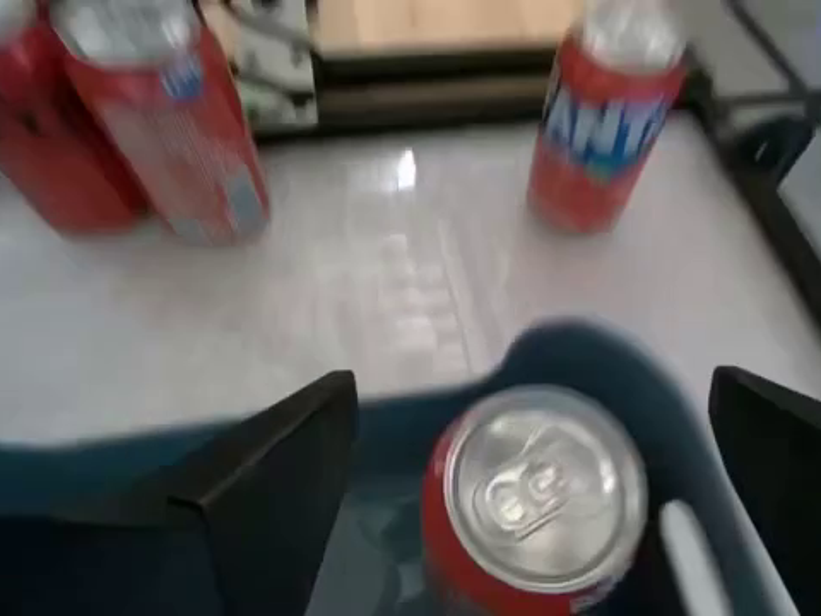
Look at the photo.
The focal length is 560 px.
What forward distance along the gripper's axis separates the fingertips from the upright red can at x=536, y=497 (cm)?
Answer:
~2.8 centimetres
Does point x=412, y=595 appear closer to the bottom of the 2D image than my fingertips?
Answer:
yes
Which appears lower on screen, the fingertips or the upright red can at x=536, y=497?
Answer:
the upright red can at x=536, y=497
